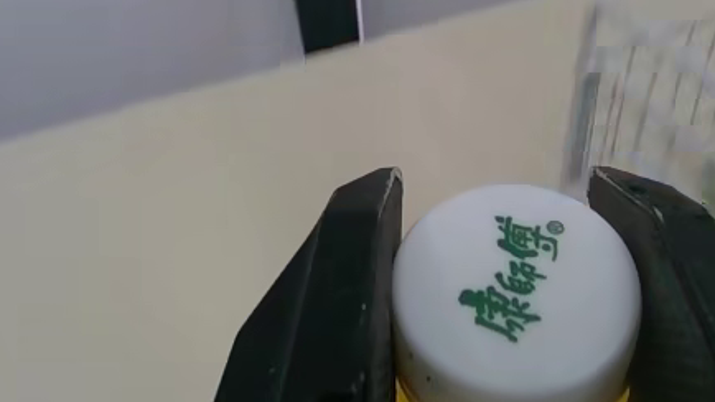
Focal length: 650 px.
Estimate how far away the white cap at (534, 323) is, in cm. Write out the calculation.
Real size ≈ 2.8 cm
Opposite edges: (396, 323), (638, 323)
Size in the image = 638 - 396 = 242 px
Distance from the camera = focal length × real size / size in the image = 650 × 2.8 / 242 = 7.5 cm
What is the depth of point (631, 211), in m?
0.083
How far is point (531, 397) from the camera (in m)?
0.068
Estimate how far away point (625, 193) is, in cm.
8.5
